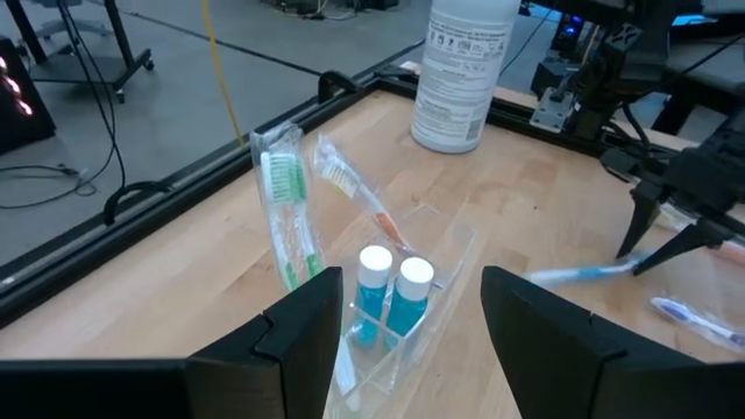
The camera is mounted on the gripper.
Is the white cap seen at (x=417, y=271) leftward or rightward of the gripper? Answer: right
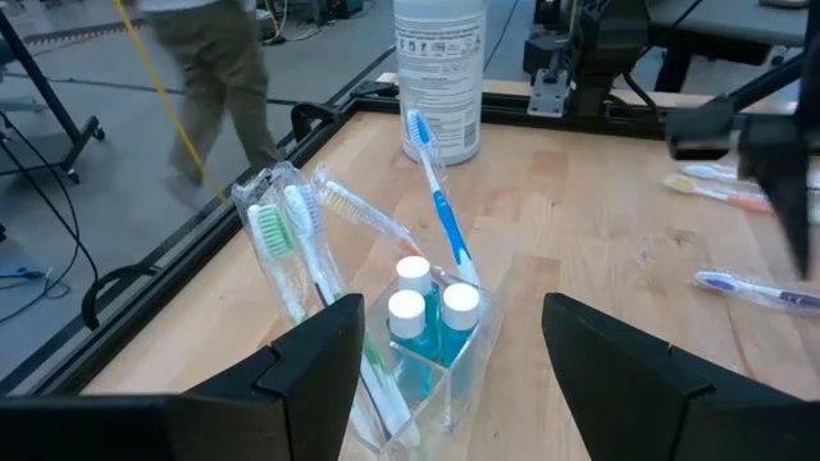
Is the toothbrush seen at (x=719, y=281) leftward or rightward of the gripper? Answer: right
